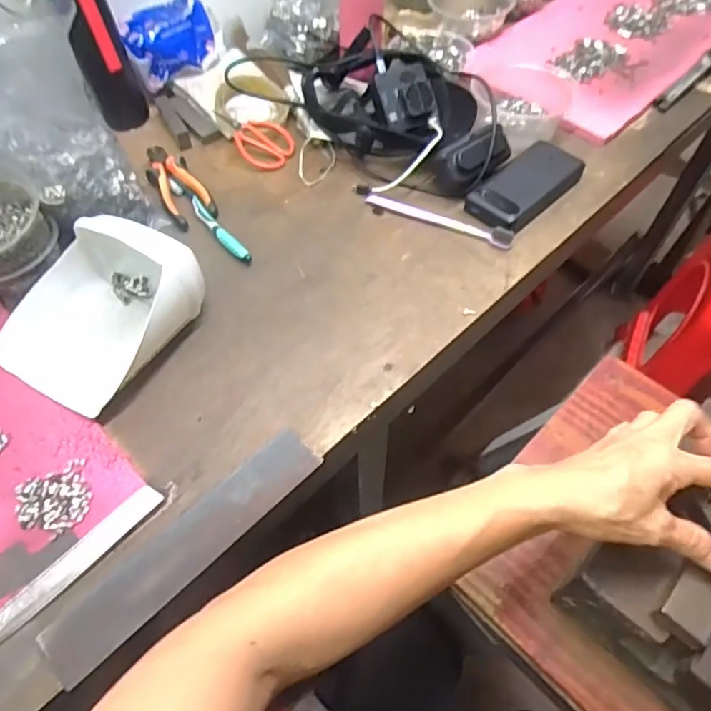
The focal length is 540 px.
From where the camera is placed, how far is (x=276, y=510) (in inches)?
18.13

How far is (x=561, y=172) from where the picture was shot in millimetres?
667

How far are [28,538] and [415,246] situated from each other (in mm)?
475

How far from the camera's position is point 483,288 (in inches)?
23.17

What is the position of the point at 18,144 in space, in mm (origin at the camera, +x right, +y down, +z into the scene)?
(-338, -212, 539)

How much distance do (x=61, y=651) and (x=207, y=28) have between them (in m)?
0.765

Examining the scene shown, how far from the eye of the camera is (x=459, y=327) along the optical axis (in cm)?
56.4

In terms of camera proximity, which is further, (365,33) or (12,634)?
(365,33)

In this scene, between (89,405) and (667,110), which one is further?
(667,110)

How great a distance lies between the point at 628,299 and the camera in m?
1.457

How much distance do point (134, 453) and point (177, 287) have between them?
0.158 metres

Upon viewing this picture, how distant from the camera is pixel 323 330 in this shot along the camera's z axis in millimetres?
557

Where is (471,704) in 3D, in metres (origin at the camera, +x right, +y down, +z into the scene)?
(0.202, 0.611, 0.942)

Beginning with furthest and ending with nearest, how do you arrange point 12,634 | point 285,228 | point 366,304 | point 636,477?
point 285,228 → point 366,304 → point 12,634 → point 636,477

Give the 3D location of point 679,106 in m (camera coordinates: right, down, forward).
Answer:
(0.462, -0.355, 0.767)

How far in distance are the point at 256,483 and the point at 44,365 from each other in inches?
9.42

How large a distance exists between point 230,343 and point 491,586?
0.330m

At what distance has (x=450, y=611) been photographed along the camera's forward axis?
0.522m

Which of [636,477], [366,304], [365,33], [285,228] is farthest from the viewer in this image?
[365,33]

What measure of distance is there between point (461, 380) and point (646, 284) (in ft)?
2.049

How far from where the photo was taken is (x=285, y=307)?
57.0cm

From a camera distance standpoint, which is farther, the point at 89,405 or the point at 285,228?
the point at 285,228

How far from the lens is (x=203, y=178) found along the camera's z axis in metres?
0.681
